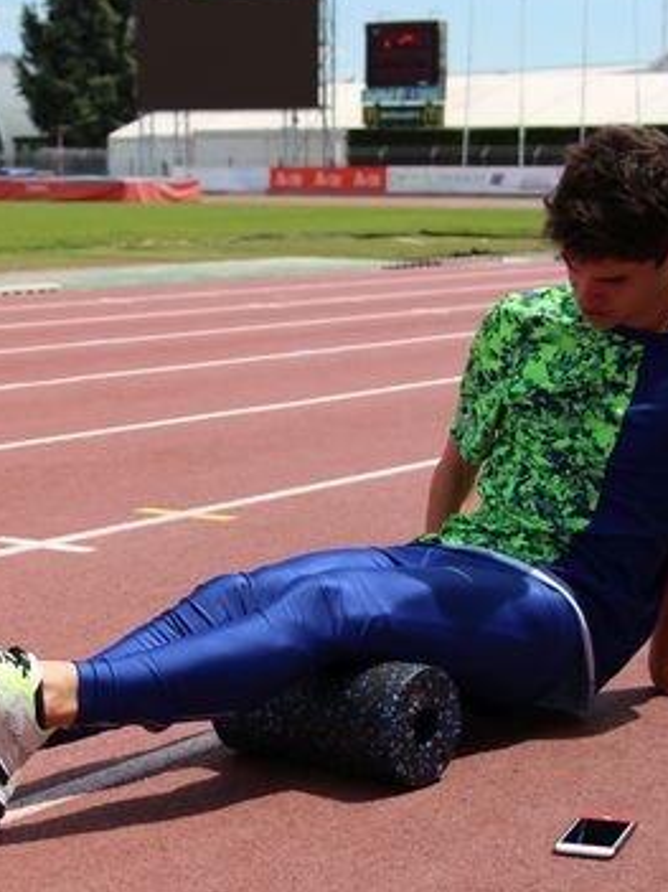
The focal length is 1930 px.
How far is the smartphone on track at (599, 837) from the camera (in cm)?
439.5
